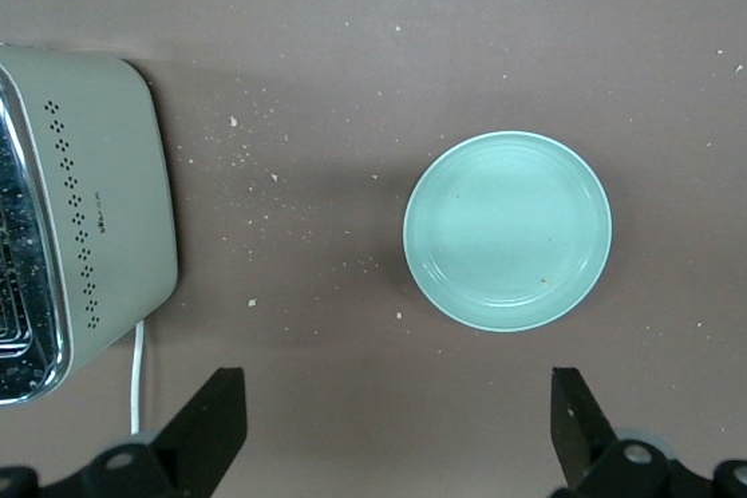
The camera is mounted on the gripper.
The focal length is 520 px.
**Question:** In the real world, how wide is the plate at (510, 224)?
A: 199 mm
B: 286 mm
**Answer:** A

**Question:** From this vantage point, how far off is the plate at (510, 224)?
A: 510 mm
B: 248 mm
**Answer:** A

